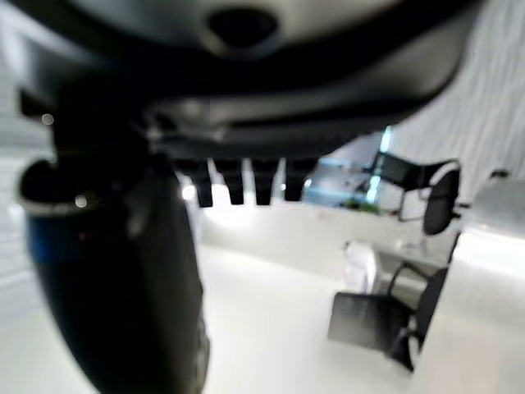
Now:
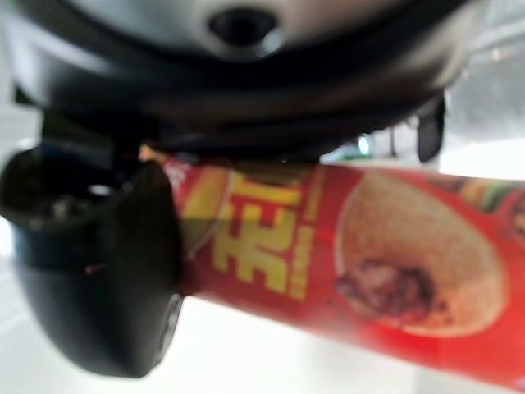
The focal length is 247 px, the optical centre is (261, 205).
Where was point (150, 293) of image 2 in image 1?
on the gripper
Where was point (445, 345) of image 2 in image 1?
out of view
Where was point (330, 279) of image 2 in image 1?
out of view
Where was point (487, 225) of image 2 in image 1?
out of view
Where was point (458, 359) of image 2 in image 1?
out of view
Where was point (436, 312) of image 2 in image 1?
out of view
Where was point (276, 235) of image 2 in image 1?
out of view
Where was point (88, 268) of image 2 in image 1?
on the gripper
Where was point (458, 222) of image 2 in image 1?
out of view
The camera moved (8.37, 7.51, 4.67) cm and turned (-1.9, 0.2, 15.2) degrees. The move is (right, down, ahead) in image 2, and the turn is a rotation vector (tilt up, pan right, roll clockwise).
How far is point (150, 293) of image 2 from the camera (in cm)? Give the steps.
Same point in image 1: it moves with the camera, so can't triangulate
Estimated depth ≈ 7.8 cm
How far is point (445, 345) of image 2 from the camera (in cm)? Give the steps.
Same point in image 1: out of view, so can't triangulate
Estimated depth ≈ 6.7 cm
